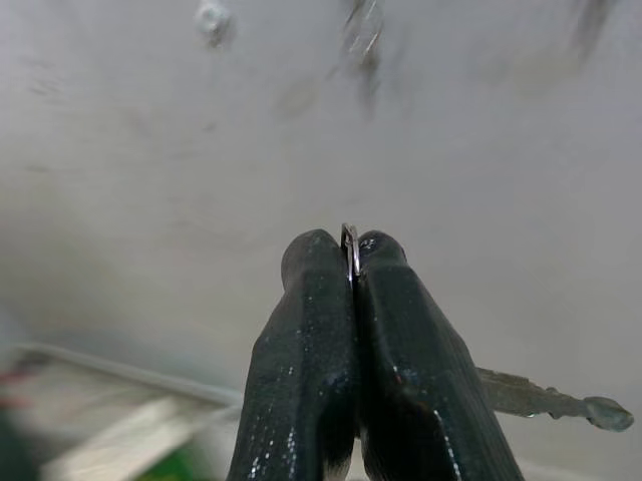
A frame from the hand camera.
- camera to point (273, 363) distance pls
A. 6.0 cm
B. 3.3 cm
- A
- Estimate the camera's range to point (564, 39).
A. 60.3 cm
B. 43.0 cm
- B
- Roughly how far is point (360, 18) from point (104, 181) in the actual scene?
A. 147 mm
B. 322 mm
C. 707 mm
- C
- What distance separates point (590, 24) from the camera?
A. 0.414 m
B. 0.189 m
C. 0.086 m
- A
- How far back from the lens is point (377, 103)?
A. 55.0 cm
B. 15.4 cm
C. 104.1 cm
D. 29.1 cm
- A
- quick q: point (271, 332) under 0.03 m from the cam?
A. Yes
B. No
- B
